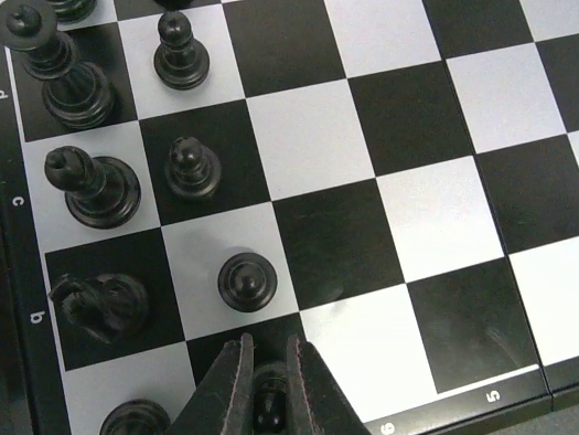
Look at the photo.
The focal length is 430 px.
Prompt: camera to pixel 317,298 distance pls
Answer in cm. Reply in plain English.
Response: Depth: 12.0 cm.

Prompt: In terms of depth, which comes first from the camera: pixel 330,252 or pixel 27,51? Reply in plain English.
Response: That's pixel 27,51.

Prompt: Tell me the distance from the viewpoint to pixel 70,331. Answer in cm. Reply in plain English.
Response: Around 11.0 cm.

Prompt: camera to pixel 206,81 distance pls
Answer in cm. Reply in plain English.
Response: Looks like 12.6 cm.

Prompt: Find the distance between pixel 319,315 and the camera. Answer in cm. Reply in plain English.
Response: That's 12.0 cm.

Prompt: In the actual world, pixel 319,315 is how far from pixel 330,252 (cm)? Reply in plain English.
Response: The distance is about 1.8 cm.

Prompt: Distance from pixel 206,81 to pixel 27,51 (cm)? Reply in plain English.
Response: They're about 5.1 cm apart.

